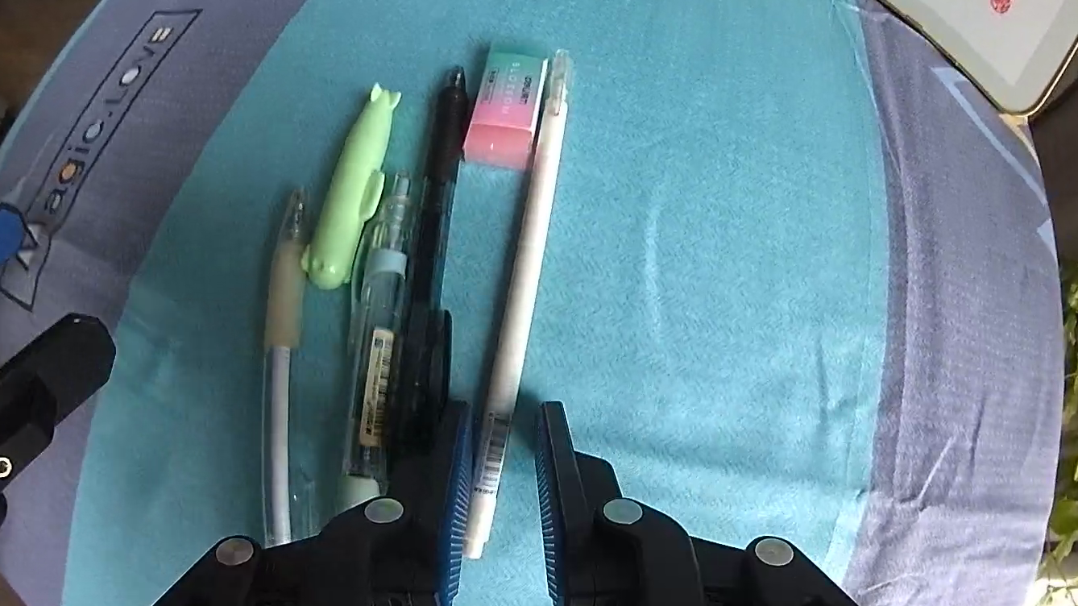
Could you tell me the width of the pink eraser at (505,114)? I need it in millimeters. 19
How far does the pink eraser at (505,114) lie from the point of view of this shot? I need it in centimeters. 14.3
